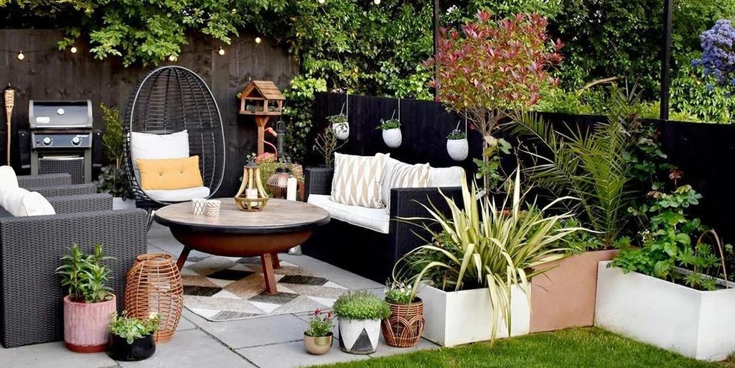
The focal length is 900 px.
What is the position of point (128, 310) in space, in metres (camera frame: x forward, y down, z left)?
(4.83, 0.68, 1.29)

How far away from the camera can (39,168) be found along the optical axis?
8367mm

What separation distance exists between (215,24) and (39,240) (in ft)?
16.7

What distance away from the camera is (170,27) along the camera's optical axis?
9.18 metres

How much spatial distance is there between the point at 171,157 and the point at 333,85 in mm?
2531

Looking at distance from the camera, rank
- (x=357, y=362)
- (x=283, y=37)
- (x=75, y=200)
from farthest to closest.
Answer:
(x=283, y=37) → (x=75, y=200) → (x=357, y=362)

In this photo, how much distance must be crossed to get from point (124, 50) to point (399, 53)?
3.17m

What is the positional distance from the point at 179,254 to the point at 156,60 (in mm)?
2618

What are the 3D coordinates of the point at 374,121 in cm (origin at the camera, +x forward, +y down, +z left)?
(830, -58, -6)

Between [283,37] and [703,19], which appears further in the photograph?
[703,19]

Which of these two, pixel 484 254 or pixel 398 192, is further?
pixel 398 192

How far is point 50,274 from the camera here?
15.4 feet

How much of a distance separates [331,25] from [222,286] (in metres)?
4.73

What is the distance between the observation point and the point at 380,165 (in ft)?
23.8

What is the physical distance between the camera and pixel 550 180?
5801 millimetres

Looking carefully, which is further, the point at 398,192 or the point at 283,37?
the point at 283,37

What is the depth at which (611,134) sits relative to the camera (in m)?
5.41

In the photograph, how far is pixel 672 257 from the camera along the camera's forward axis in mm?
4844

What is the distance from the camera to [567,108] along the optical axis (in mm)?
8039

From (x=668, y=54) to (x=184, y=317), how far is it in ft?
10.9

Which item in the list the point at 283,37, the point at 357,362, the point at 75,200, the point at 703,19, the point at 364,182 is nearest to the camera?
the point at 357,362

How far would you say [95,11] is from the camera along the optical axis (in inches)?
359

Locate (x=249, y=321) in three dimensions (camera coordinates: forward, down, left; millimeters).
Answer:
(5297, 810, 696)
